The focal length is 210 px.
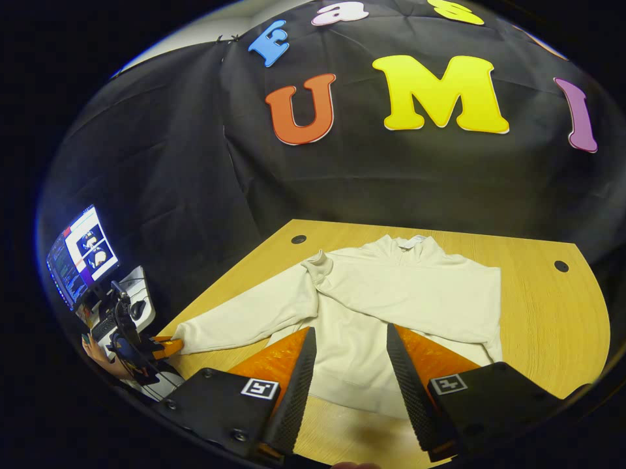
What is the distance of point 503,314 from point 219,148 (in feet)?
3.922

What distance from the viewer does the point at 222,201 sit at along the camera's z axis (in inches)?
35.91

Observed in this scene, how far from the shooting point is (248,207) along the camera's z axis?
3.340ft

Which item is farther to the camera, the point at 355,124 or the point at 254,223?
the point at 254,223

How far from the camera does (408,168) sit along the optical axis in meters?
0.548

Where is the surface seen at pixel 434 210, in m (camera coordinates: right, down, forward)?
(0.375, -0.090, 0.570)

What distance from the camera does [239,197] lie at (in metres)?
0.970

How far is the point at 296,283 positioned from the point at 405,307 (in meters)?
0.269

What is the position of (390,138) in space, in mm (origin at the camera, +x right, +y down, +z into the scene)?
(215, -327, 528)

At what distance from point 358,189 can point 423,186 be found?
8.66 inches

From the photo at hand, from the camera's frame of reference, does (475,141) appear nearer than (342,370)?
No

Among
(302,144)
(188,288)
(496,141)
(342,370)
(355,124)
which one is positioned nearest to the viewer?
(342,370)

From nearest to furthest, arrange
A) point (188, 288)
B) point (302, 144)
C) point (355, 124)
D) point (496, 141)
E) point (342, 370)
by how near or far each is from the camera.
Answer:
point (342, 370)
point (496, 141)
point (355, 124)
point (302, 144)
point (188, 288)

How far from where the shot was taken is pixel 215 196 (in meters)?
0.881

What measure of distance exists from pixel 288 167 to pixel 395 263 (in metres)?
0.577

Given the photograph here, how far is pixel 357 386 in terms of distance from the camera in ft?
0.708

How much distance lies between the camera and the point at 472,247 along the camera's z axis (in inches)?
18.02

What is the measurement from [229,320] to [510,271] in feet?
2.339

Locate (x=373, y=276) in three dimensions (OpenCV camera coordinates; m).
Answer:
(0.144, 0.115, 0.475)

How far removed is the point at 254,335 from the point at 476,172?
73.5cm

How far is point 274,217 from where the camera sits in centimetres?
100.9

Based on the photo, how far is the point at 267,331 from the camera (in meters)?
0.390

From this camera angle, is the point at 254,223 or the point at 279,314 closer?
the point at 279,314
